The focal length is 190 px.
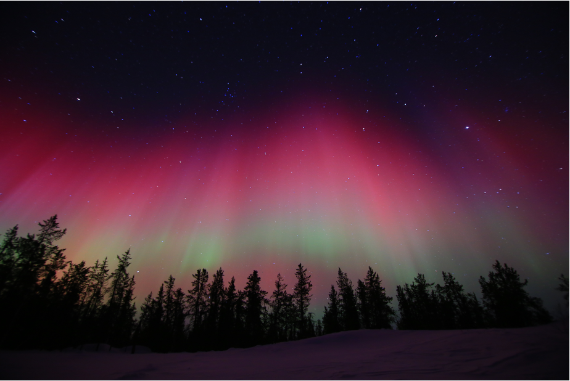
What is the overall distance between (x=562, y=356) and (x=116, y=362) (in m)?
19.3

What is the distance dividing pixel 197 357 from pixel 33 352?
1960 cm

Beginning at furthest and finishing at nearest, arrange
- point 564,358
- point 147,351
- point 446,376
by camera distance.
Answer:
point 147,351, point 446,376, point 564,358

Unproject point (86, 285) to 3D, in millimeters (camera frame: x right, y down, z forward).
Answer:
(-31336, 14961, 30172)

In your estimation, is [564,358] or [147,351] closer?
[564,358]

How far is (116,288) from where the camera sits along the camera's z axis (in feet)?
97.4

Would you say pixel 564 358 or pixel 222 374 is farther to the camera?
pixel 222 374

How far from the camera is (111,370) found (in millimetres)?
9102

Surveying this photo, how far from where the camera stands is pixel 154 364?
10.4 metres

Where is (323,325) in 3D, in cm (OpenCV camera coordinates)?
(861, 3025, 4266)

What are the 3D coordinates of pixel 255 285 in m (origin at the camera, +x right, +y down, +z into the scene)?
(-5.56, 17.98, 36.25)

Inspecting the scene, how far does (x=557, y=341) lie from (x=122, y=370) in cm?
1503

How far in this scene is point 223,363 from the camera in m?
11.1

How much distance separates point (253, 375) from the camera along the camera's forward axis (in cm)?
778

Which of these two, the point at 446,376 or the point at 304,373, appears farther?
the point at 304,373

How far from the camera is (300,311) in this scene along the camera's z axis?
34.7m

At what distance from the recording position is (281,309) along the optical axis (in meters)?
36.2

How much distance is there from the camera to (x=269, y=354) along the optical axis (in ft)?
49.7

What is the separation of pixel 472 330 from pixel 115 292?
41.9 meters

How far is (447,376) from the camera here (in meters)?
5.04

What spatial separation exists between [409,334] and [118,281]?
39.1 meters

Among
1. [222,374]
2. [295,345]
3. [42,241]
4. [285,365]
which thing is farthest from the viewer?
[42,241]

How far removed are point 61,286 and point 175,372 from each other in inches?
1336
